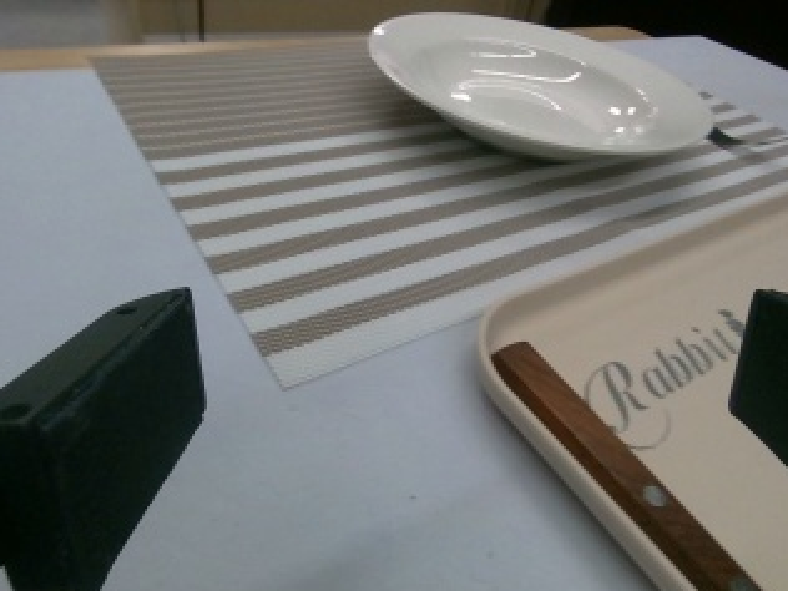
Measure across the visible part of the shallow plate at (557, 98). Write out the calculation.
Real span ≈ 19.7 cm
Edges: (369, 49), (705, 133)
Span in the image = sqrt((705 - 369)^2 + (133 - 49)^2) = 346 px
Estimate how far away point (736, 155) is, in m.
0.378
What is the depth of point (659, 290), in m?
0.236
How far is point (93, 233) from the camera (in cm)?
21.4
